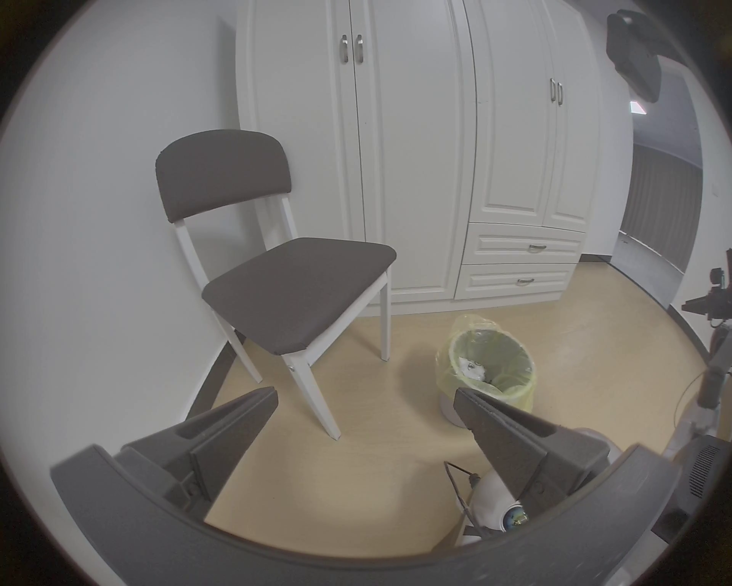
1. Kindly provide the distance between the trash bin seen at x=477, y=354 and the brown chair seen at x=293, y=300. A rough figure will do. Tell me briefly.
Just about 54 cm.
